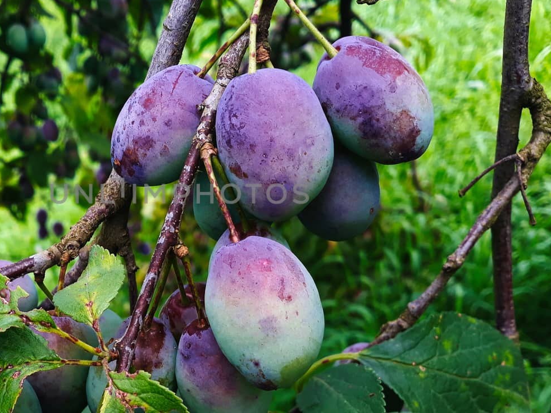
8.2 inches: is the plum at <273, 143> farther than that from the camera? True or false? True
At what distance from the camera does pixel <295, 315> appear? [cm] About 25.5 centimetres
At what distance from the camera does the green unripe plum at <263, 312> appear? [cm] About 25.3 centimetres
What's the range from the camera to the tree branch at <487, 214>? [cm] About 33.3 centimetres
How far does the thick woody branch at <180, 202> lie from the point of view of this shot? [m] About 0.259 metres
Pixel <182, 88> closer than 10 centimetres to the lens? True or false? False
